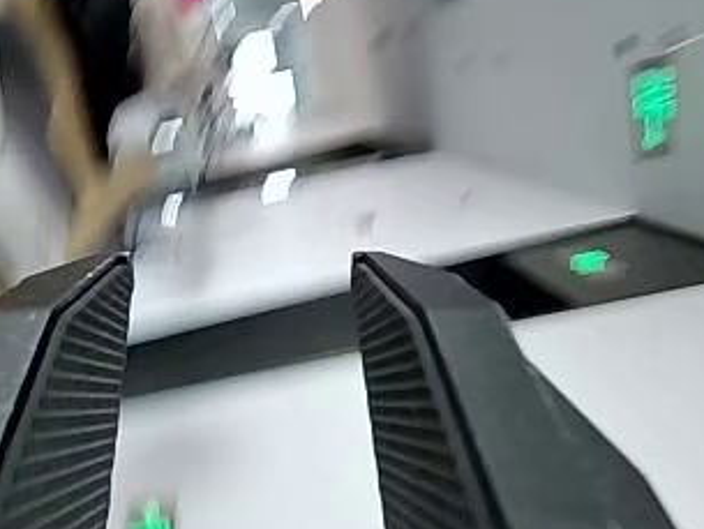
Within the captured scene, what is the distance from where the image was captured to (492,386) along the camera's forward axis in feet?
0.227

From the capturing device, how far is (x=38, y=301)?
0.241ft

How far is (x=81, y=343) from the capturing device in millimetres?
75

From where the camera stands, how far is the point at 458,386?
2.70 inches

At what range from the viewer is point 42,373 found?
0.214ft

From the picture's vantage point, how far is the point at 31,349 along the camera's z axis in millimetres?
67

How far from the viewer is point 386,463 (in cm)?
8.2

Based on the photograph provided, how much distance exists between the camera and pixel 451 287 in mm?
82
